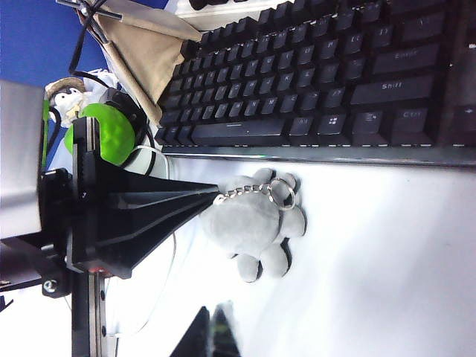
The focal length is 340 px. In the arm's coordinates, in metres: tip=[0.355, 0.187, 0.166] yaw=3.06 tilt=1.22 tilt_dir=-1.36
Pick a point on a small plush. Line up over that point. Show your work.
Small plush: at (247, 223)
Where the gripper would land: (383, 353)
Error right in the image ≈ -0.061 m
Error up in the image ≈ 0.077 m
Image right, in the arm's axes = (cos(yaw), sin(yaw)) = (cos(3.06), sin(3.06)) = (-0.997, 0.082)
Image up, in the arm's axes = (-sin(yaw), cos(yaw)) = (-0.082, -0.997)
Move = error right × image right + error up × image up = -0.061 × (-0.997, 0.082) + 0.077 × (-0.082, -0.997) = (0.055, -0.082) m
Goal = tip + move = (0.355, 0.187) + (0.055, -0.082) = (0.410, 0.105) m
Distance to move = √(0.055² + (-0.082)²) = 0.099 m
Already lined up (within 0.02 m)? 0.099 ≥ 0.02, so no
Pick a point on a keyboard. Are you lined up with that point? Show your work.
Keyboard: at (351, 81)
Where the gripper would land: (383, 353)
Error right in the image ≈ 0.028 m (measured parallel to the ground, though from here the point appears left of the landing spot)
Error up in the image ≈ 0.150 m
Image right, in the arm's axes = (cos(yaw), sin(yaw)) = (cos(3.06), sin(3.06)) = (-0.997, 0.082)
Image up, in the arm's axes = (-sin(yaw), cos(yaw)) = (-0.082, -0.997)
Move = error right × image right + error up × image up = 0.028 × (-0.997, 0.082) + 0.150 × (-0.082, -0.997) = (-0.040, -0.147) m
Goal = tip + move = (0.355, 0.187) + (-0.040, -0.147) = (0.315, 0.040) m
Distance to move = √((-0.040)² + (-0.147)²) = 0.152 m
Lined up (within 0.02 m)? 0.152 ≥ 0.02, so no
